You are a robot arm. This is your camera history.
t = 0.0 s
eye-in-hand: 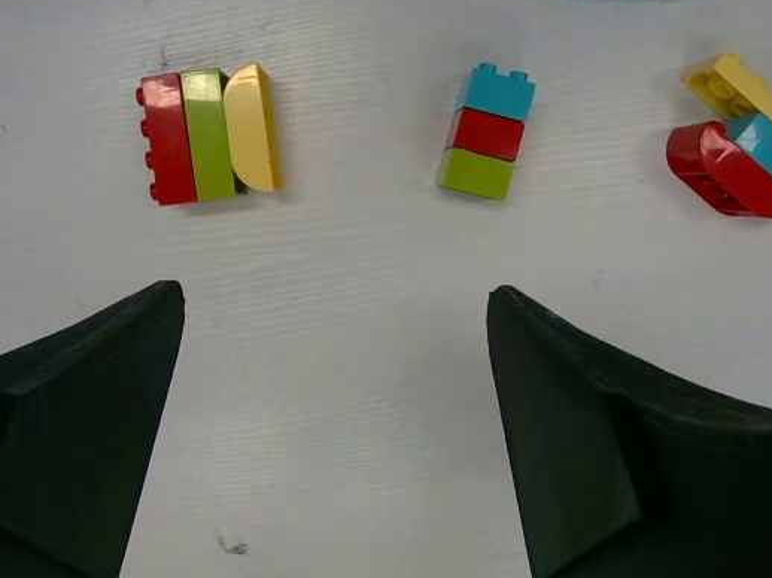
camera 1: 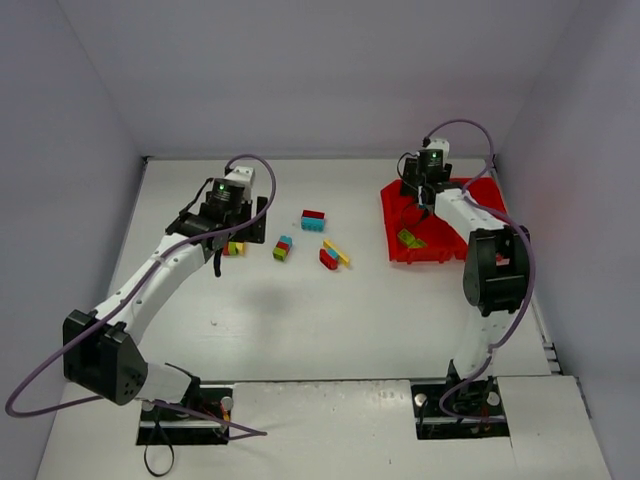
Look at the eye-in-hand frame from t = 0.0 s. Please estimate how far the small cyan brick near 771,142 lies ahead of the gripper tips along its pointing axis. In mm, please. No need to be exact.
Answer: 130 mm.
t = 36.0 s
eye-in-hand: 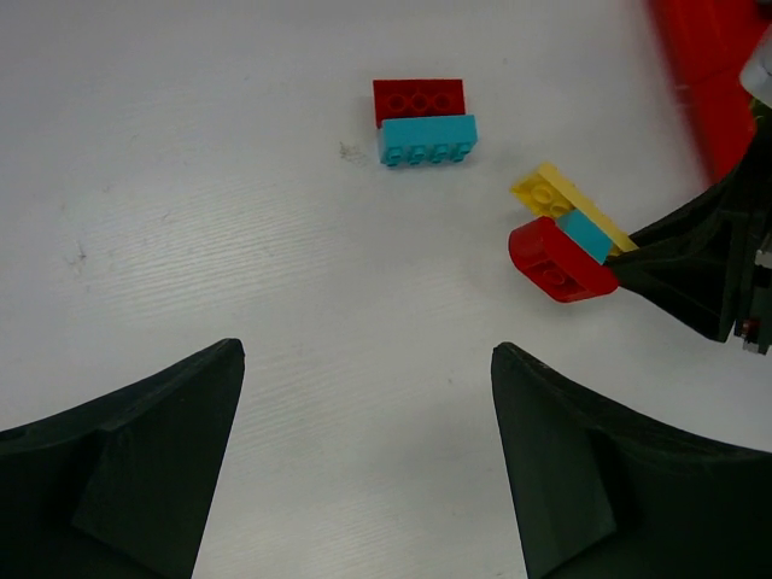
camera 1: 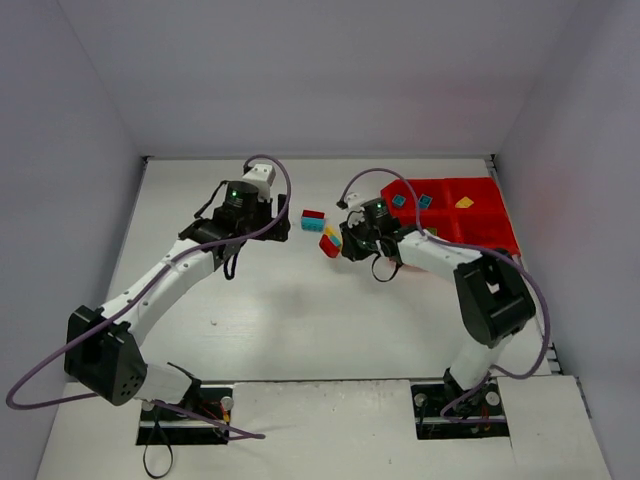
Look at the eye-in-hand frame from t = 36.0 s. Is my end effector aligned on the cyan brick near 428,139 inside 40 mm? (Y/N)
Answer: N.
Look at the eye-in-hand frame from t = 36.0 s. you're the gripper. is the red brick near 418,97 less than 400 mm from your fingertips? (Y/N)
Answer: Y.
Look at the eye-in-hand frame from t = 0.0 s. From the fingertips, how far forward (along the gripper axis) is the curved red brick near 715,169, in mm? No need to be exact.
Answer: 120 mm.
